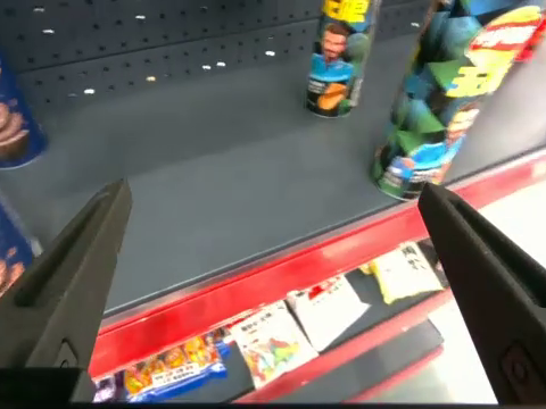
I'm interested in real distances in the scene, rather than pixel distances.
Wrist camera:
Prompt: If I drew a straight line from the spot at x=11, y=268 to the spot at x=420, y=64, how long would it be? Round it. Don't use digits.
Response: thirty-two centimetres

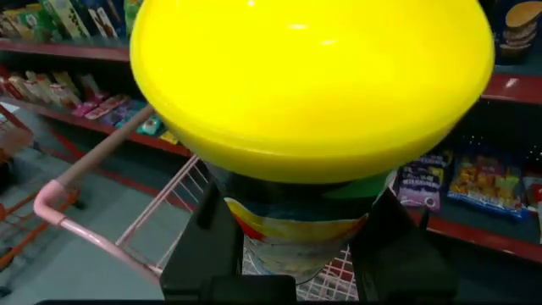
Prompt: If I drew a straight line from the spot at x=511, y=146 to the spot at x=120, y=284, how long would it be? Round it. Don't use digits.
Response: one hundred sixty-eight centimetres

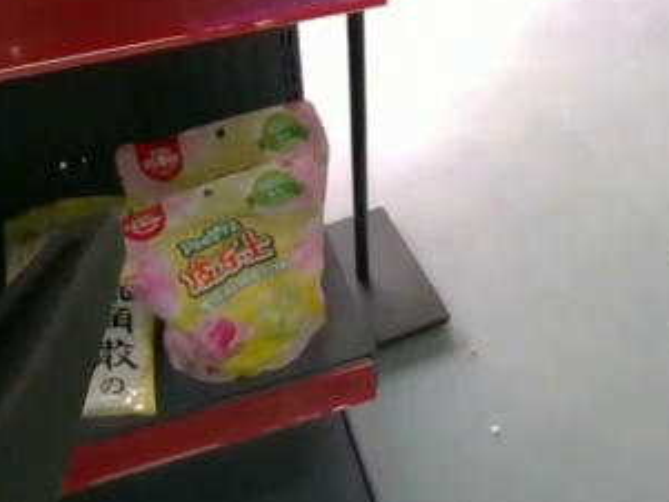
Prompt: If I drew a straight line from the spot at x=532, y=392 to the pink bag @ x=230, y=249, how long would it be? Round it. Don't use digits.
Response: eighty-four centimetres

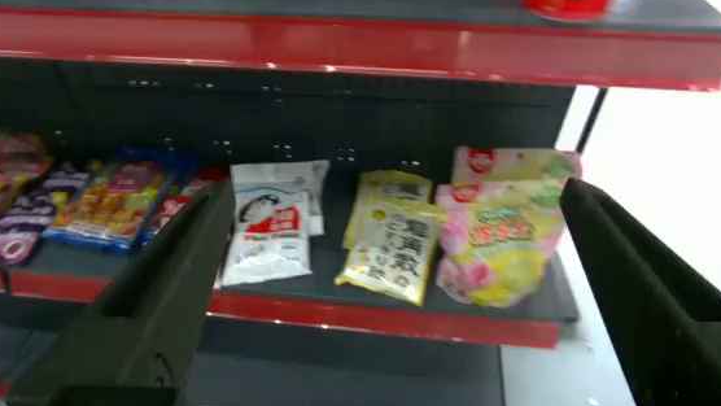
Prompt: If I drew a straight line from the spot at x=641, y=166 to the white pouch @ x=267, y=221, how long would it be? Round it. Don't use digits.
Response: one hundred fifty-five centimetres

